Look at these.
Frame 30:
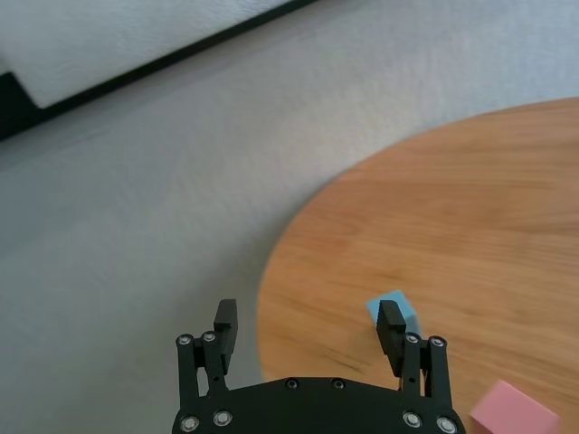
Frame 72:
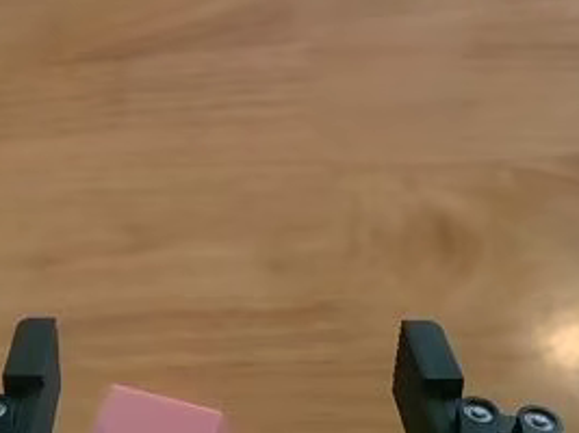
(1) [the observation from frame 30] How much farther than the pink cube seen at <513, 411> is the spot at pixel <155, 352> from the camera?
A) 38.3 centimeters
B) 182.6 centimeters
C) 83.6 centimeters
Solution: A
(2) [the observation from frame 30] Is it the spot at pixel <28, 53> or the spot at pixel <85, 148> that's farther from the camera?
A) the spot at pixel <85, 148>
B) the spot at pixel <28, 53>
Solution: A
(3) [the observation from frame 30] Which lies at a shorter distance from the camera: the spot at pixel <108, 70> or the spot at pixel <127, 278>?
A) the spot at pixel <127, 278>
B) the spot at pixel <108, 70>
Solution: B
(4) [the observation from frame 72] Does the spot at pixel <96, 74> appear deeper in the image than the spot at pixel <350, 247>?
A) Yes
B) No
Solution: A
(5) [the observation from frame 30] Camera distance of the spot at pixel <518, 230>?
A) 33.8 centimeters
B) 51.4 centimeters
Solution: A
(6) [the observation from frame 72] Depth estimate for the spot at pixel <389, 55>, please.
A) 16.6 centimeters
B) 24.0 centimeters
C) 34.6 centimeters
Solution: C
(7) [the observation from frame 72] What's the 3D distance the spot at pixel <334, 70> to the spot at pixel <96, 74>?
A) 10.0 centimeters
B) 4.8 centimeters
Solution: A
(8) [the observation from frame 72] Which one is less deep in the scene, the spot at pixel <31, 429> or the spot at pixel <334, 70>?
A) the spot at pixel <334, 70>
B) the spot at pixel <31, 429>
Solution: B
